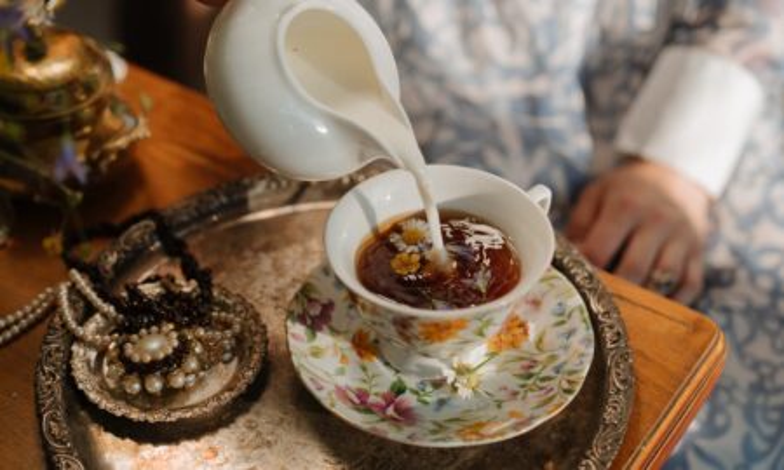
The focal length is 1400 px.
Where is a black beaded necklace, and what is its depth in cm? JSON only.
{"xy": [135, 293], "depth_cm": 66.7}
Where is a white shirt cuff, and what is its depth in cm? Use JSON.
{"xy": [692, 115], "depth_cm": 85.7}
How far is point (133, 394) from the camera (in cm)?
63.5
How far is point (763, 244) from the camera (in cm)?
82.9
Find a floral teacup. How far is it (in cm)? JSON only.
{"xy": [441, 326], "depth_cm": 60.6}
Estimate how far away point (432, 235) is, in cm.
63.8
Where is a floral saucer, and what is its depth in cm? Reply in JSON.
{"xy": [453, 396], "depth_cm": 63.3}
